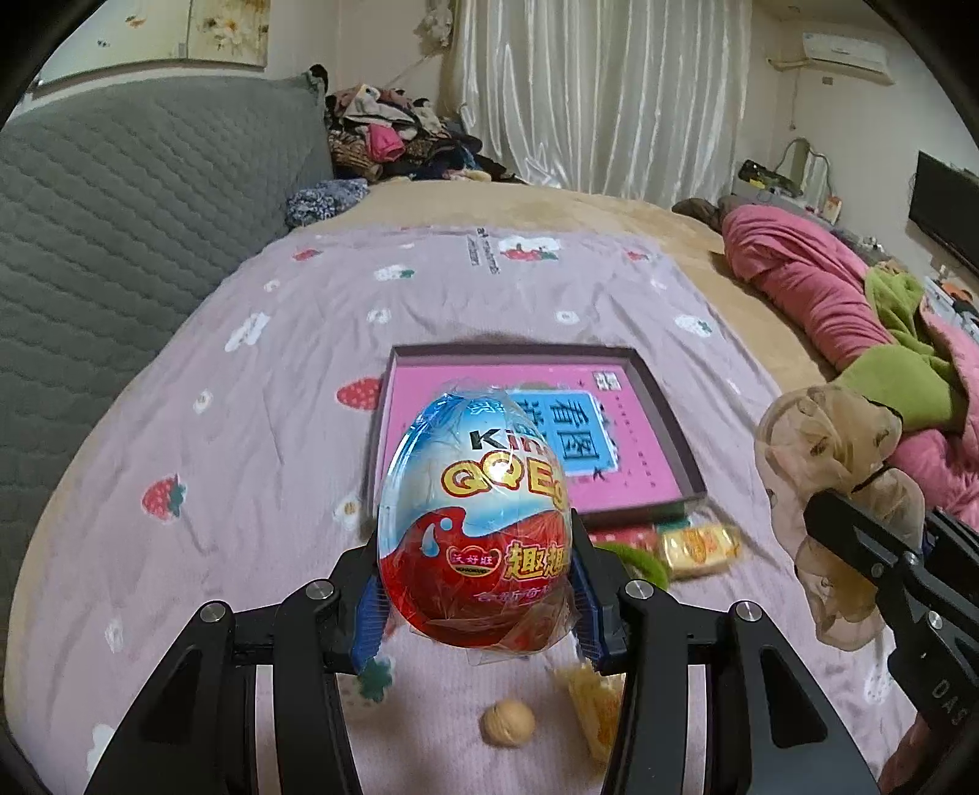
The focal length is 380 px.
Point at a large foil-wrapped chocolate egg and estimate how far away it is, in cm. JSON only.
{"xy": [473, 519], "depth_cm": 7.8}
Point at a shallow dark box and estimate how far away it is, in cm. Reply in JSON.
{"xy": [667, 428], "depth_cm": 37.9}
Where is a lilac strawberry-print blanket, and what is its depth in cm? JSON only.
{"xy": [245, 397], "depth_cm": 39.2}
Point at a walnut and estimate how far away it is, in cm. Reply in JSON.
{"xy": [506, 723], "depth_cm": 17.8}
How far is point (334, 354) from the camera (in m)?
0.455
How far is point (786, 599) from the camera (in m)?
0.237
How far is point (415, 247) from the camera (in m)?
0.704
